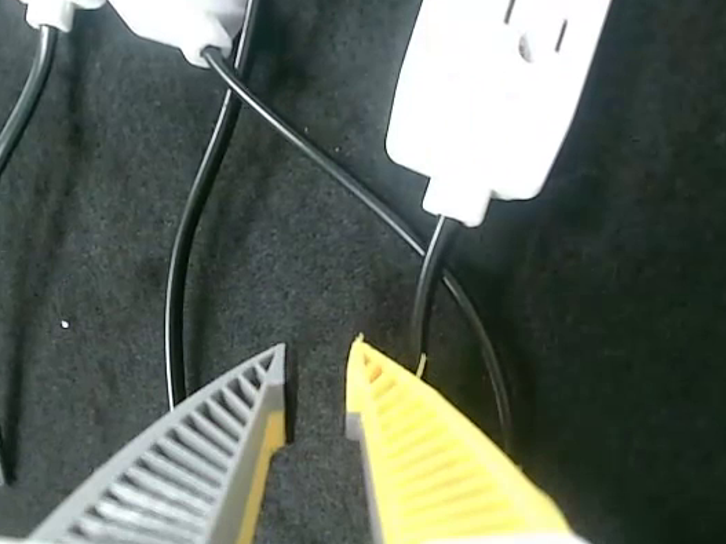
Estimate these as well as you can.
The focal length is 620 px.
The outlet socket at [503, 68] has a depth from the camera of 4.7 in.
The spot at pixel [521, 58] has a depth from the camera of 4.7 in.
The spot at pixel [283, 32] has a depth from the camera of 5.9 in.
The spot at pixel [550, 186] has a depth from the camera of 5.3 in.
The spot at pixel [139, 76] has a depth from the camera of 6.4 in.
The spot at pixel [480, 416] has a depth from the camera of 5.5 in.
